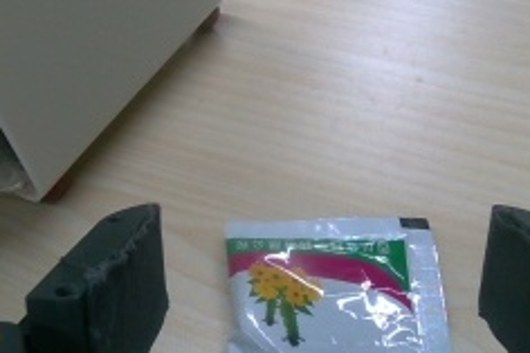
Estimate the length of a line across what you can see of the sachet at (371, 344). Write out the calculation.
Physical size ≈ 6.6 cm
Opposite edges: (227, 344), (450, 344)
Size in pixels = 450 - 227 = 223 px
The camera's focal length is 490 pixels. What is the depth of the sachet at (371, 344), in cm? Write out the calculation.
Distance = focal length * physical size / size in pixels = 490 * 6.6 / 223 = 14.5 cm
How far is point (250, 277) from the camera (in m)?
0.149
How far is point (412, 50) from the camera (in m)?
0.243
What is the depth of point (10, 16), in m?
0.126
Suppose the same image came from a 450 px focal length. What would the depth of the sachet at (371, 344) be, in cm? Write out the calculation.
Distance = focal length * physical size / size in pixels = 450 * 6.6 / 223 = 13.3 cm
